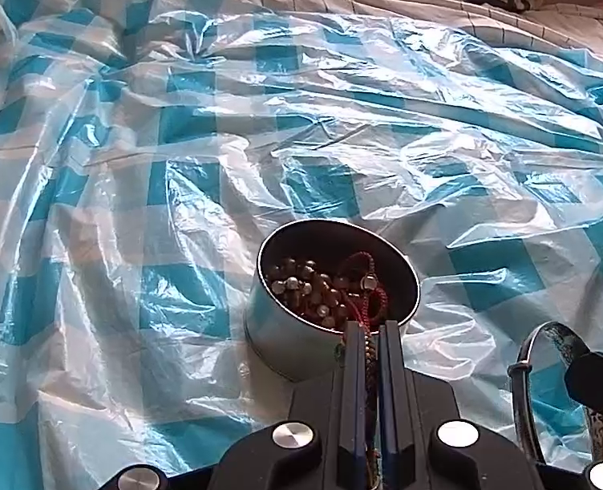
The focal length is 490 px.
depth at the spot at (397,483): 7.3cm
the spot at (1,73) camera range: 47.4cm
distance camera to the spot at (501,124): 53.1cm
